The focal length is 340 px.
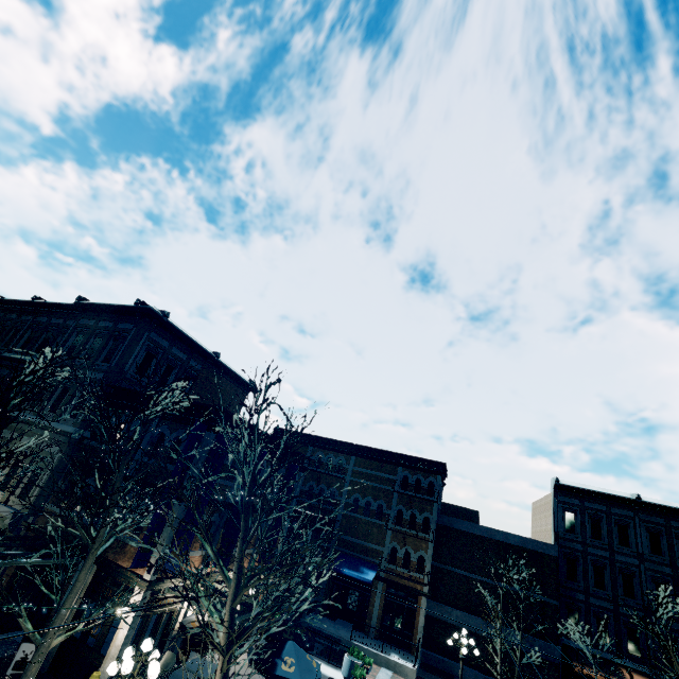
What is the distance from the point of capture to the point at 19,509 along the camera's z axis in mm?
14008

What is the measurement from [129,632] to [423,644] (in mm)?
20905

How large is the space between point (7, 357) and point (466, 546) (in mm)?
33359

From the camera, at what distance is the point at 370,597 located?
77.3ft

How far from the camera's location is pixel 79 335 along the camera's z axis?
19859mm

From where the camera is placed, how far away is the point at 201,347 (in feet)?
71.0

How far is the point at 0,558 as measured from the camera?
13703 mm

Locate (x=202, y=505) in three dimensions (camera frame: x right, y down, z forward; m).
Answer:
(-5.19, 6.27, 12.83)

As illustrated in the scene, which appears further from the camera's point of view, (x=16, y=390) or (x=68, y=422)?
(x=68, y=422)

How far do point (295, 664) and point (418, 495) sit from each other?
15.8 meters

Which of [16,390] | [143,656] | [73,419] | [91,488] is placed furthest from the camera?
[73,419]

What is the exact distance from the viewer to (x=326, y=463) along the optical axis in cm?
2767

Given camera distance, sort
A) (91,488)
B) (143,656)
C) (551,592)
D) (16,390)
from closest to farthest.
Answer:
(143,656), (16,390), (91,488), (551,592)

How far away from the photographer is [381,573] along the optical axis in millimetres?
23938

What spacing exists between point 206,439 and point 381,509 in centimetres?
1753

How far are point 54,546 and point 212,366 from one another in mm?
12083

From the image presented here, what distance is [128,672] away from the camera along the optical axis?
23.4 feet

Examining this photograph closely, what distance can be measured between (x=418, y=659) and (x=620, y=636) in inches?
513

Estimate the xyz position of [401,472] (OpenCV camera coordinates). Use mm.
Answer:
(4927, 10571, 26953)

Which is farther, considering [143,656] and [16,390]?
[16,390]

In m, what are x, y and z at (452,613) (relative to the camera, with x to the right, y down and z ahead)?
(7.82, 18.98, 23.50)

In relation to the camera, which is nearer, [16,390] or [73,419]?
[16,390]

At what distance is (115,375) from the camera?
56.7 ft
